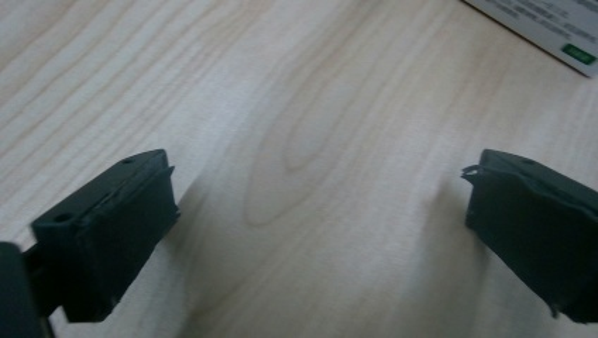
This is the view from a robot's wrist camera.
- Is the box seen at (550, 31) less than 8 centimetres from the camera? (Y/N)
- N.
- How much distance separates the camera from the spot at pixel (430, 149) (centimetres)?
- 10.8 centimetres.
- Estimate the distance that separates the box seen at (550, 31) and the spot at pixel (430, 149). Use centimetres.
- 7.0 centimetres.
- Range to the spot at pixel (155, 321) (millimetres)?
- 91 millimetres.
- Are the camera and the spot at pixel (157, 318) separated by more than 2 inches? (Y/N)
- Y.
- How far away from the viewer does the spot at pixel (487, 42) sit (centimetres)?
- 12.3 centimetres.
